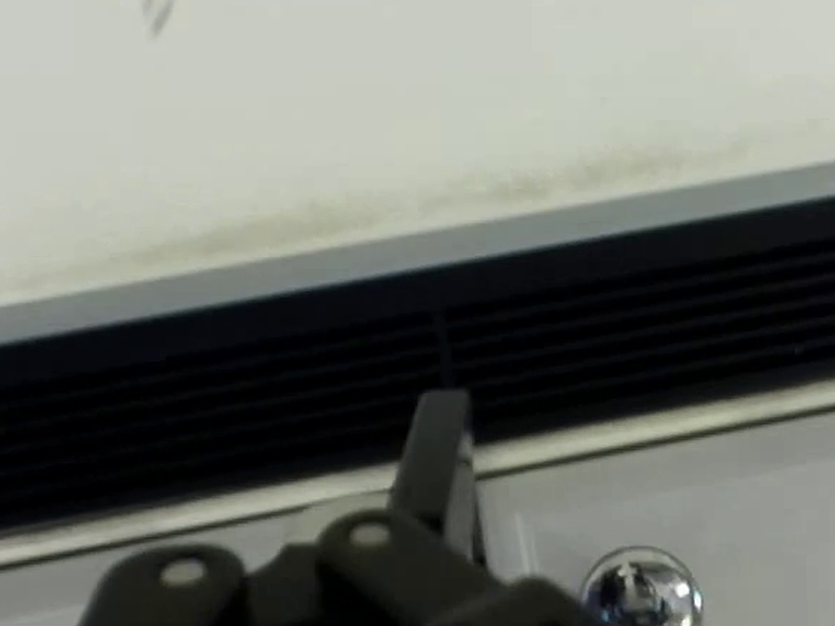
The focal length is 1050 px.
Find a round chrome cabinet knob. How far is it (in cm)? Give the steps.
Pixel: (644, 599)
Edge pixels: (597, 563), (701, 625)
Apparent size = sqrt((701 - 597)^2 + (625 - 563)^2) = 121 px
True size ≈ 3.1 cm
Distance from the camera = focal length * true size / apparent size = 1050 * 3.1 / 121 = 26.9 cm
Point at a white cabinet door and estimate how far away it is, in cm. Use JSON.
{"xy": [827, 520], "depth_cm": 27.6}
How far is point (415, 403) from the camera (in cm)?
28.1
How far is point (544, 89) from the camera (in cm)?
26.6
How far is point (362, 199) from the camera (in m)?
0.279
